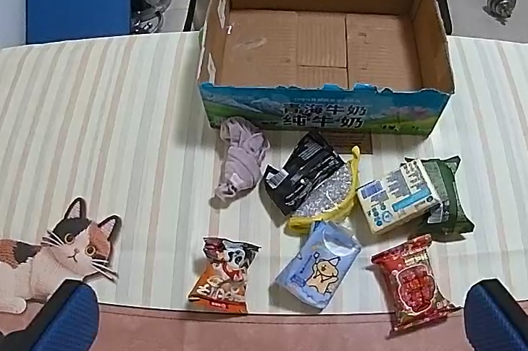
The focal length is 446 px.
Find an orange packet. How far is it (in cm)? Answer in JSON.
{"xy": [222, 267], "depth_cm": 51.5}
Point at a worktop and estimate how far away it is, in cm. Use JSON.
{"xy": [2, 111], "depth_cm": 66.8}
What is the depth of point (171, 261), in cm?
55.1
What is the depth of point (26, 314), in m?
0.51
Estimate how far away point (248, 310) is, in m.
0.52
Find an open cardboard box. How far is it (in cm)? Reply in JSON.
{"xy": [324, 44], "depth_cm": 70.6}
